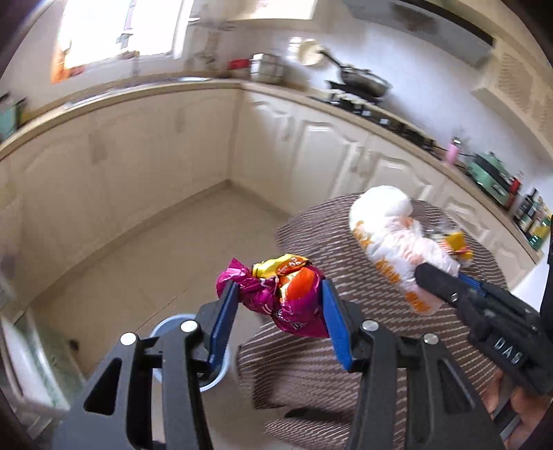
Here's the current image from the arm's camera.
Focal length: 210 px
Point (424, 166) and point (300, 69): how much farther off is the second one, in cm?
53.8

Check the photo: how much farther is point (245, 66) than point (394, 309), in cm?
109.2

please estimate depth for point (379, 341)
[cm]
6.7

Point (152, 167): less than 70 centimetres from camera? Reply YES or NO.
NO

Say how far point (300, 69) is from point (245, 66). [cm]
43.8

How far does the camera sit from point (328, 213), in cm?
41.2

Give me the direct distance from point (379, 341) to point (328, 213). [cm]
35.9

